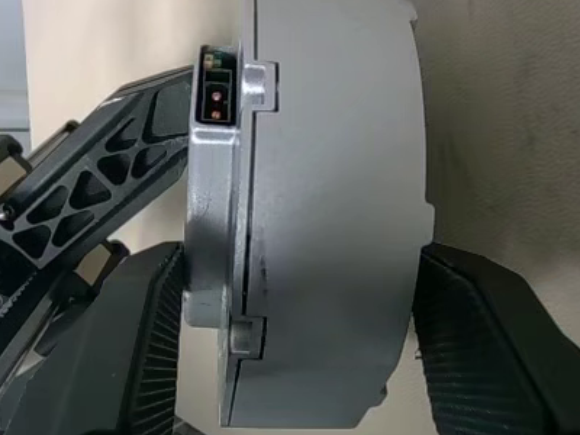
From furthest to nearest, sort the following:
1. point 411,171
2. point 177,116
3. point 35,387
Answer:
point 177,116
point 411,171
point 35,387

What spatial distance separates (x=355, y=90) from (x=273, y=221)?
0.024 meters

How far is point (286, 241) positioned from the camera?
0.085 meters

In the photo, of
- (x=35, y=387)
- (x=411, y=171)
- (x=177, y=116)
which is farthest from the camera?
(x=177, y=116)

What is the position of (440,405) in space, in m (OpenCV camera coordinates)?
(0.023, 0.028, 0.091)

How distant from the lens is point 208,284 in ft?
0.331

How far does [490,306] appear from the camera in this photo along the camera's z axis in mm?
76

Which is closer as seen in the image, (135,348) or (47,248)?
(135,348)

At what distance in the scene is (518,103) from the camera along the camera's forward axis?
0.112m

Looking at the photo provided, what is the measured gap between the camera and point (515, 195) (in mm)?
114

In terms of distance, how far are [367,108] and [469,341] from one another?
0.036 metres

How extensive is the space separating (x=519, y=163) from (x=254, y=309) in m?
0.060

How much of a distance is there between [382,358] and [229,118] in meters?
0.045

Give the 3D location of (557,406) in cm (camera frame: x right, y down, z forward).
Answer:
(2.9, 2.0, 6.6)

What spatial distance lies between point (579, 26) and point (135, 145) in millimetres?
92

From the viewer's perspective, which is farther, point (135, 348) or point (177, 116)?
point (177, 116)

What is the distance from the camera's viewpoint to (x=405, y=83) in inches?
3.56

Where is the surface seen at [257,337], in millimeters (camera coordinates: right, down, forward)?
(-5, 19, 90)

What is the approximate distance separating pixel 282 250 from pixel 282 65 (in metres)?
0.028

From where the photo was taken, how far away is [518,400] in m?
0.069

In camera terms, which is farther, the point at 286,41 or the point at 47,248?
the point at 47,248

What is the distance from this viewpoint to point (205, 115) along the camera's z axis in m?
0.094

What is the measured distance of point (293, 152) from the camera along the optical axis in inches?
3.31
